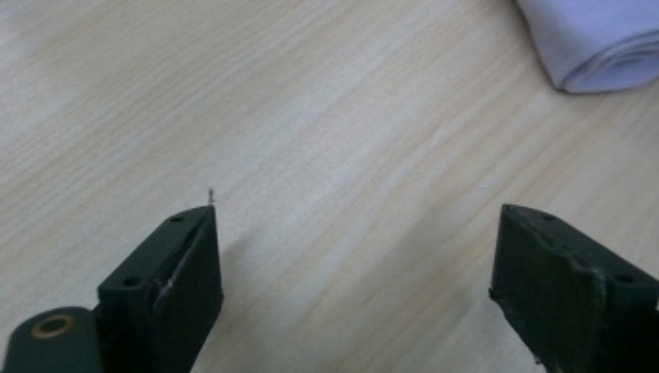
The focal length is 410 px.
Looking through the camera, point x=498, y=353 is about 10.7 cm away.
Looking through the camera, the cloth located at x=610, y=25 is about 12.6 cm away.
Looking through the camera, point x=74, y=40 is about 13.3 cm away.
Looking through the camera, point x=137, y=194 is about 11.6 cm away.
